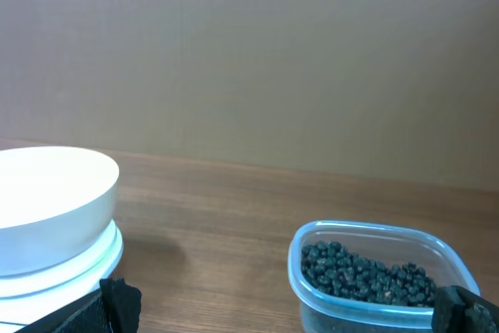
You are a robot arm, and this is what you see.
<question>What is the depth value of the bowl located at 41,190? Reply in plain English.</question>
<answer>The distance from the camera to the bowl located at 41,190 is 36.9 cm.</answer>
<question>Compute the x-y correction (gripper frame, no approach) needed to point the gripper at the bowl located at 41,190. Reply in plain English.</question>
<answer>To line the gripper up with the bowl located at 41,190 in its own frame, it should move 28.0 cm left and 9.1 cm down.</answer>
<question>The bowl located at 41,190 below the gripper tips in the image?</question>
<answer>No.</answer>
